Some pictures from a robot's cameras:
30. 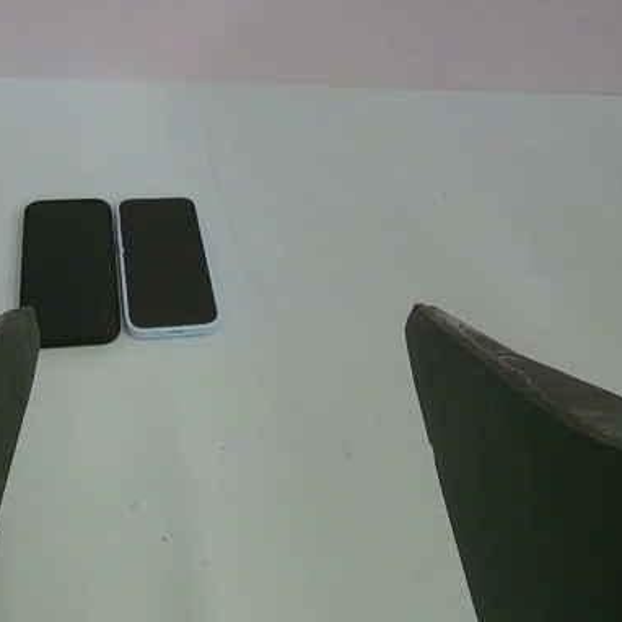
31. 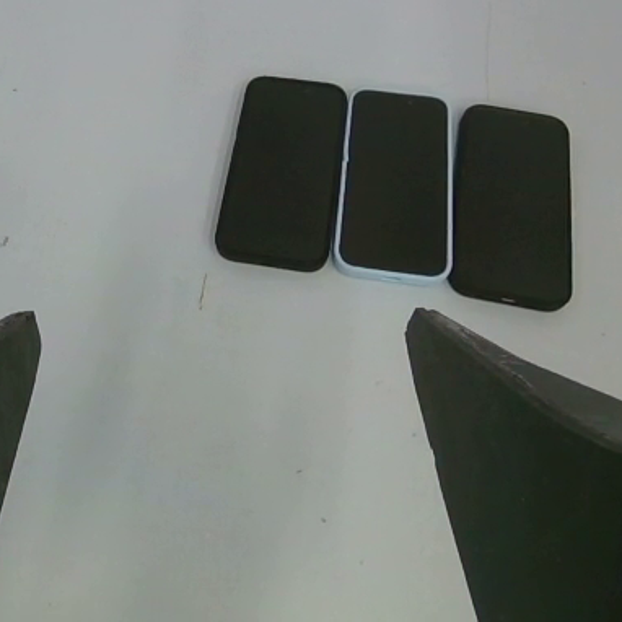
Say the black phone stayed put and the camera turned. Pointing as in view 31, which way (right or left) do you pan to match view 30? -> Right.
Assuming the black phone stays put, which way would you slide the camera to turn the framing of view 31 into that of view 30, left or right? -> Right.
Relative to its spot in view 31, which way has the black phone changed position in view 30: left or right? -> Left.
